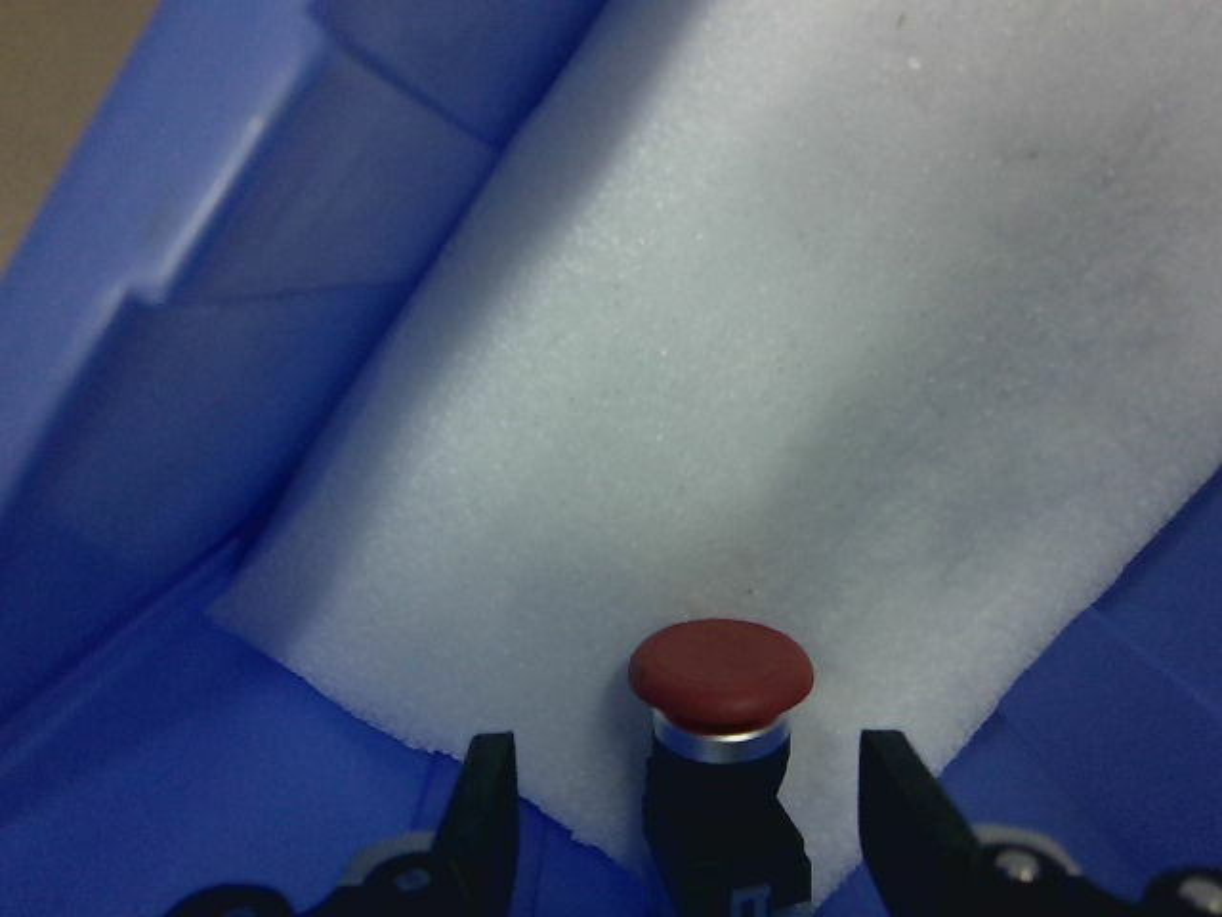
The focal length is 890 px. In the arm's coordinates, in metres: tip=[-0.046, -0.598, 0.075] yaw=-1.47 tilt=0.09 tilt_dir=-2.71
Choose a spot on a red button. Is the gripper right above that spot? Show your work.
Red button: at (720, 673)
Going straight down, the gripper lands at: (675, 724)
Offset right in the image ≈ 0.010 m
Offset up in the image ≈ 0.008 m
Image right, in the arm's axes = (cos(yaw), sin(yaw)) = (cos(-1.47), sin(-1.47)) = (0.101, -0.995)
Image up, in the arm's axes = (-sin(yaw), cos(yaw)) = (0.995, 0.101)
Move = offset right × image right + offset up × image up = 0.010 × (0.101, -0.995) + 0.008 × (0.995, 0.101) = (0.009, -0.009) m
Target = tip + move = (-0.046, -0.598) + (0.009, -0.009) = (-0.037, -0.607) m
Length of the move = √(0.009² + (-0.009)²) = 0.013 m
Lined up (within 0.02 m)? 0.013 < 0.02, so yes
